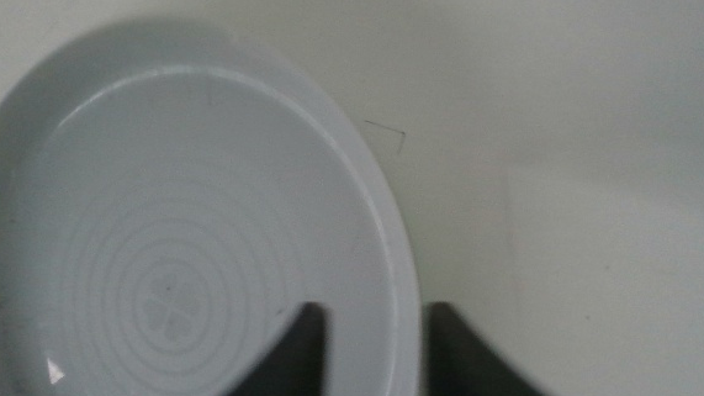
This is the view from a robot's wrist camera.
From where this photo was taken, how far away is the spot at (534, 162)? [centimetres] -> 16.7 cm
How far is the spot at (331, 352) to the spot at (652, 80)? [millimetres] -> 128 mm
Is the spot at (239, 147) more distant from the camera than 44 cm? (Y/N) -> N
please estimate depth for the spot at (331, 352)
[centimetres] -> 18.6 cm
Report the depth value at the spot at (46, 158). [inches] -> 8.4 in
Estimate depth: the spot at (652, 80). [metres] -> 0.161 m
